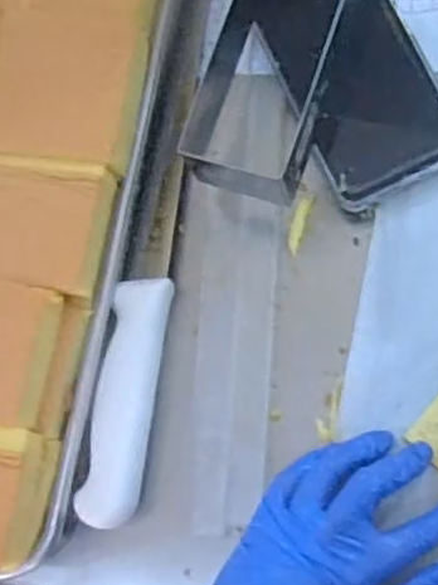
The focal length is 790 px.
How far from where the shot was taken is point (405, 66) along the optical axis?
448mm

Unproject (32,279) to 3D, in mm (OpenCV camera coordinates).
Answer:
(-96, -5, 427)

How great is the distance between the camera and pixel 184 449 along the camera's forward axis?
0.458 meters

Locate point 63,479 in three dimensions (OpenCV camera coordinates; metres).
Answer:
(-0.083, 0.102, 0.429)

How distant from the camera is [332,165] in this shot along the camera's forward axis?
1.475 ft

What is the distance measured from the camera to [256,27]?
47.5 centimetres

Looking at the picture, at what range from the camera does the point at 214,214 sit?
47.2cm

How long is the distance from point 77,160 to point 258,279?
11.8 cm

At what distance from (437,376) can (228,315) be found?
0.127 m

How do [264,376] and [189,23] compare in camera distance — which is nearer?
[264,376]

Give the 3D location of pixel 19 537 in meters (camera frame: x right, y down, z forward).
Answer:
(-0.103, 0.128, 0.411)

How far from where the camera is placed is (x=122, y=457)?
440mm

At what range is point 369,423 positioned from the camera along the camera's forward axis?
427 mm

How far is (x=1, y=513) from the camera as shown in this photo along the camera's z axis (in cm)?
40.2

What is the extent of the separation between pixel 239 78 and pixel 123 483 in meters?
0.241

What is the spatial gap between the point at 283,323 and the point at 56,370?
132 mm

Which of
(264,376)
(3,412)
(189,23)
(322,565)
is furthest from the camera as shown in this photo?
(189,23)

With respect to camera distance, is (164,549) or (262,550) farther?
(164,549)

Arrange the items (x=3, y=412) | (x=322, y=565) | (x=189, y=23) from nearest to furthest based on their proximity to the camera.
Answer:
(x=322, y=565), (x=3, y=412), (x=189, y=23)

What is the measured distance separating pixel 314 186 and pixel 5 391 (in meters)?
0.205

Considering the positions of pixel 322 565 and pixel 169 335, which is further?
pixel 169 335

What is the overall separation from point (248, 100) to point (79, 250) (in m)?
0.132

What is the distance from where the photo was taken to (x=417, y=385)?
42.1cm
